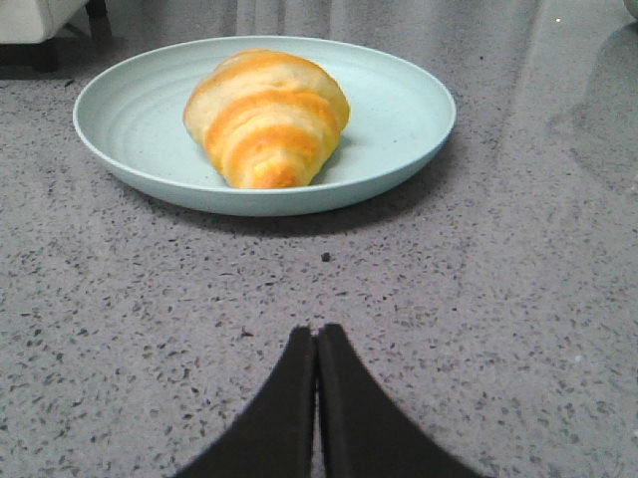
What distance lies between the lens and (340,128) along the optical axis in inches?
10.08

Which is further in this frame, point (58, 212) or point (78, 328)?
point (58, 212)

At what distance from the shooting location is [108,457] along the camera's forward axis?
5.32 inches

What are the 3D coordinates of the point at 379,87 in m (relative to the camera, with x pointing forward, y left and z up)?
(0.323, -0.037, 0.093)

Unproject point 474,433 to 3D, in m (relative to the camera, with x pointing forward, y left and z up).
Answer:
(0.145, -0.044, -0.060)

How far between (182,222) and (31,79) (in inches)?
8.26

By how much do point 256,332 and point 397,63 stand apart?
219 millimetres

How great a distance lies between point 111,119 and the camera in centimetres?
26.9

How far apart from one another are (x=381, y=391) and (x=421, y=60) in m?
0.36

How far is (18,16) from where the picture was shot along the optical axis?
310 millimetres

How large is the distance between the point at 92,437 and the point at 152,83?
0.761 ft

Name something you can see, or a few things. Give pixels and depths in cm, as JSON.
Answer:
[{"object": "bread", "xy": [264, 119], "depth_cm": 21.8}, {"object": "pale green plate", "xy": [400, 119], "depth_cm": 29.9}]

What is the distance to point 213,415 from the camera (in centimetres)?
14.6

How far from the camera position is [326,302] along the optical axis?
18.4 centimetres

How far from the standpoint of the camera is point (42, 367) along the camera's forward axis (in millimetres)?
157

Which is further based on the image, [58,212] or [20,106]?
[20,106]

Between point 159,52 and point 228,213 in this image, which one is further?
point 159,52

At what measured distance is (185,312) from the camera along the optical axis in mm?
177
